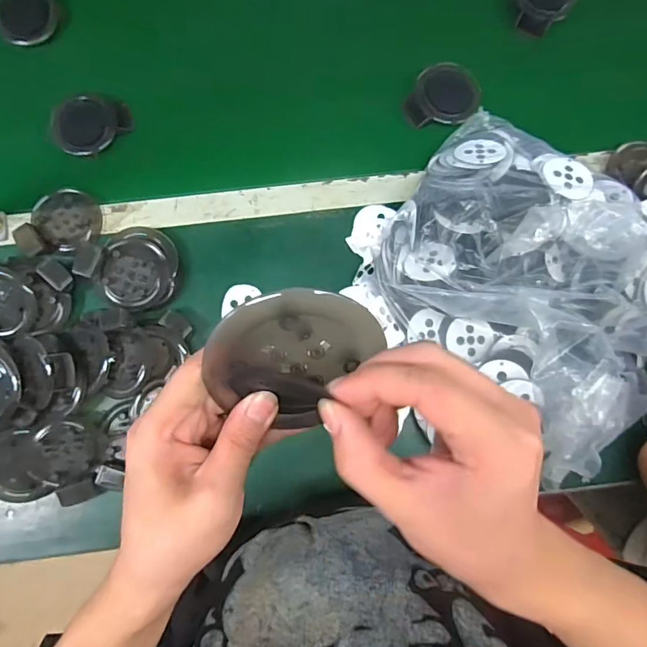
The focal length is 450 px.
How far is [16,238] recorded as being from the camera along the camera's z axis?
56.9cm

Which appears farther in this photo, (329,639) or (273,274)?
(273,274)

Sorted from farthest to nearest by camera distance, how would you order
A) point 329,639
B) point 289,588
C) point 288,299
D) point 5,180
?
1. point 5,180
2. point 289,588
3. point 329,639
4. point 288,299

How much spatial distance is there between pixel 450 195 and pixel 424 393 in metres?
0.394

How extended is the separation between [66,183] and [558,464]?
100.6 centimetres

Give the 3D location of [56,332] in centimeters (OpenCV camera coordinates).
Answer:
(-32.8, 1.1, 55.6)

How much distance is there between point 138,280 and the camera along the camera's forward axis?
56.0 cm

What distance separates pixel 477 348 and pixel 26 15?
771 millimetres

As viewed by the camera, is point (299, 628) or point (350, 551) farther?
point (350, 551)

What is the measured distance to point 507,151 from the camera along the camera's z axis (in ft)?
1.787

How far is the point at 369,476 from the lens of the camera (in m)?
0.182

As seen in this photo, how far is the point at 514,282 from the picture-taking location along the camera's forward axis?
0.506 metres

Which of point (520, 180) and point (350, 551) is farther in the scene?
point (520, 180)

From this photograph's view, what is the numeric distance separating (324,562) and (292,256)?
388 millimetres

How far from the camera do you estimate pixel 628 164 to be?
0.591 m

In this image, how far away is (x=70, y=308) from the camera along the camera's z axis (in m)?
0.580

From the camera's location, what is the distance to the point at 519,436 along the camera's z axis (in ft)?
0.532

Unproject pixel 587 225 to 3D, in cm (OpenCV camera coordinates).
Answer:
(26.7, -10.0, 44.7)

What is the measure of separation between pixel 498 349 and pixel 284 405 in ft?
1.220

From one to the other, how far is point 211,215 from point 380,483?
0.493 metres

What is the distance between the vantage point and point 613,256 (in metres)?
0.471

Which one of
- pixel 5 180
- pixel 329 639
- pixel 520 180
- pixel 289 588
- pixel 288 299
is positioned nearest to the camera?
pixel 288 299

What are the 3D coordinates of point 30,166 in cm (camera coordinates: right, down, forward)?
(-59.8, -32.3, 91.7)
